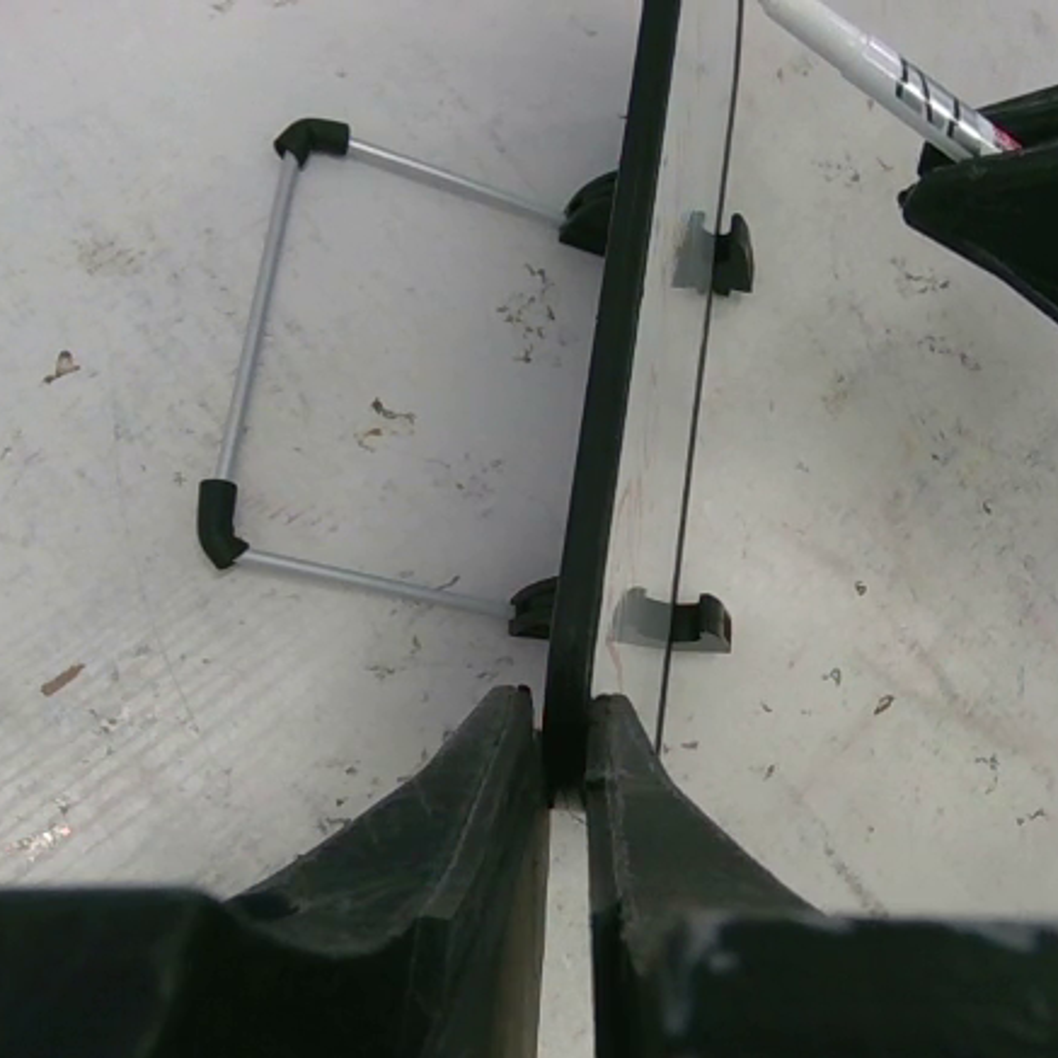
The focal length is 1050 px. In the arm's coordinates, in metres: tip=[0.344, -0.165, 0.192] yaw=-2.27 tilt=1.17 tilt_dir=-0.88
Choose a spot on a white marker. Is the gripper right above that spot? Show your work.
White marker: at (887, 71)
Where the gripper would land: (348, 789)
Gap right in the picture ≈ 0.073 m
Gap up in the picture ≈ 0.141 m
Picture right, in the arm's axes = (cos(yaw), sin(yaw)) = (cos(-2.27), sin(-2.27)) = (-0.644, -0.765)
Picture up, in the arm's axes = (-sin(yaw), cos(yaw)) = (0.765, -0.644)
Move = gap right · picture right + gap up · picture up = 0.073 · (-0.644, -0.765) + 0.141 · (0.765, -0.644) = (0.061, -0.147) m
New position = tip + move = (0.344, -0.165) + (0.061, -0.147) = (0.405, -0.312) m
Distance to move = √(0.061² + (-0.147)²) = 0.159 m
Lined up (within 0.02 m)? 0.159 ≥ 0.02, so no
